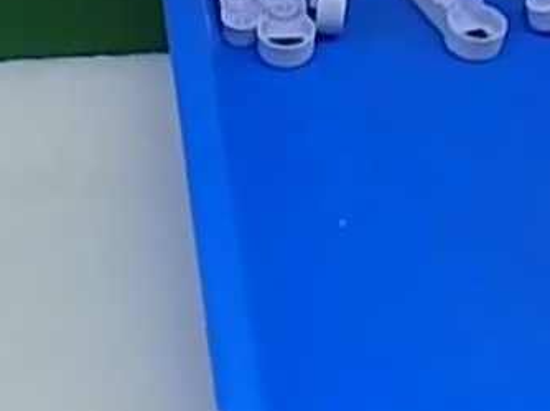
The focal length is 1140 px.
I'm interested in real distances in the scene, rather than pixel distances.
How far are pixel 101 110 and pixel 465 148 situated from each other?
0.390 feet

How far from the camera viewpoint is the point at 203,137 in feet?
1.110

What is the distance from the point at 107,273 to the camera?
1.097 ft

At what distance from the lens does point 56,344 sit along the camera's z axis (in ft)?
1.040

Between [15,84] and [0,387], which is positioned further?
[15,84]

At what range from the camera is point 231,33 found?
0.396m

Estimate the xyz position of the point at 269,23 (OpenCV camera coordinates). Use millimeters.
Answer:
(-2, -62, 397)

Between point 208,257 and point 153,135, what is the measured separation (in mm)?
73

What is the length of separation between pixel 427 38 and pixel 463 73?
0.019 metres

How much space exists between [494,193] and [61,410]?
6.08 inches

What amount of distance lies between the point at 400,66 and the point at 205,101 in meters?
0.080

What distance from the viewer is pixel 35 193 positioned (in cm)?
35.3

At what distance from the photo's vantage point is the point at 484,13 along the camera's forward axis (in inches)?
15.95

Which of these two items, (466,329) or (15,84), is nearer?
(466,329)

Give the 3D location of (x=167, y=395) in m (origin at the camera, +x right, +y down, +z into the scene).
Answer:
(-0.029, 0.052, 0.307)

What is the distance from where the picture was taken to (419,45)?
0.401 m

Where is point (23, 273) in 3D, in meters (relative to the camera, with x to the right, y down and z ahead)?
(-0.075, 0.020, 0.333)

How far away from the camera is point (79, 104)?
0.373 metres

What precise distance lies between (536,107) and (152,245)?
0.458ft

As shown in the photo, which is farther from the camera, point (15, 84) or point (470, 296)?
point (15, 84)

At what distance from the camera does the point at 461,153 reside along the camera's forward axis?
0.375 meters
